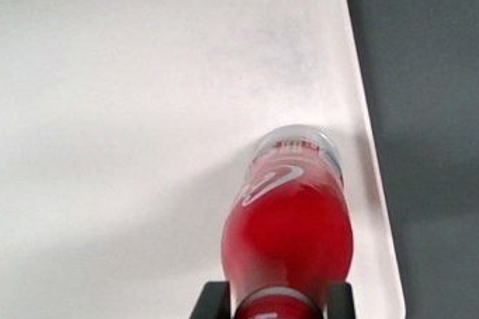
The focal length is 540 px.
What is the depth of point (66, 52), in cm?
30.0
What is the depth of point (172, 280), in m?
0.329
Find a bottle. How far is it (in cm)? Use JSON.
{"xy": [287, 231], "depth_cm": 18.2}
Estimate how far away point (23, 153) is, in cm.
31.3
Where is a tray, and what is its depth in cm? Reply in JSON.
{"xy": [59, 120], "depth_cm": 30.8}
